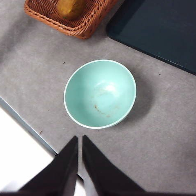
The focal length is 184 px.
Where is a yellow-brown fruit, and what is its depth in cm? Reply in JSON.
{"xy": [71, 7], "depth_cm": 39.9}
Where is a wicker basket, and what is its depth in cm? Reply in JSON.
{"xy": [67, 21], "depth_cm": 43.9}
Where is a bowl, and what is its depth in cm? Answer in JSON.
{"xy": [100, 93], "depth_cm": 35.3}
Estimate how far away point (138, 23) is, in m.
0.376
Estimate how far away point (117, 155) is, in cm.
30.8
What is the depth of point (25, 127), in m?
0.391
